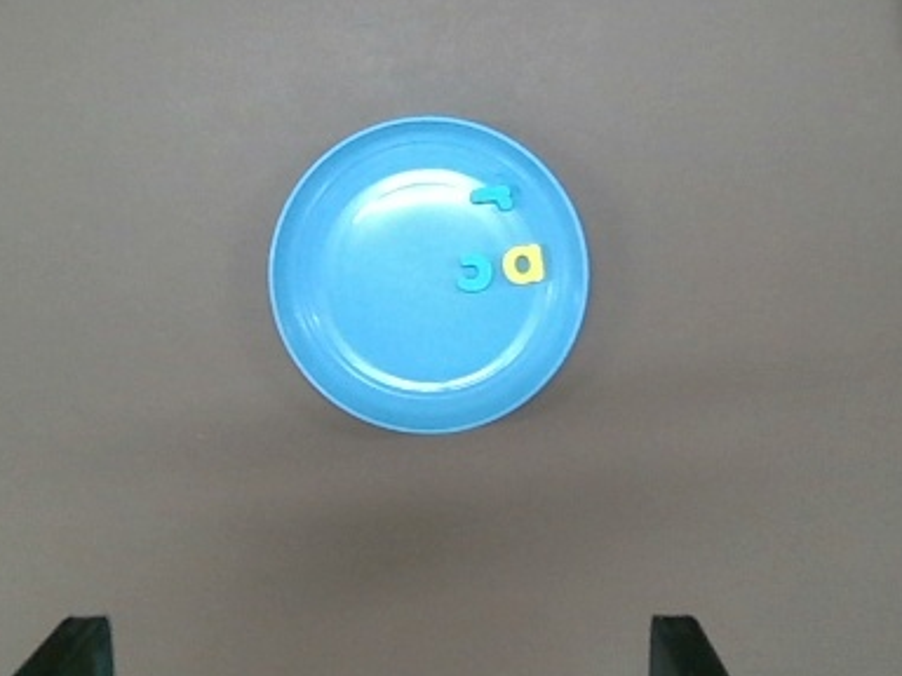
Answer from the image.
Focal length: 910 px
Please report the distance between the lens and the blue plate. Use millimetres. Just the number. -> 585
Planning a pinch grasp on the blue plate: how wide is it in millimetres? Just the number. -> 198
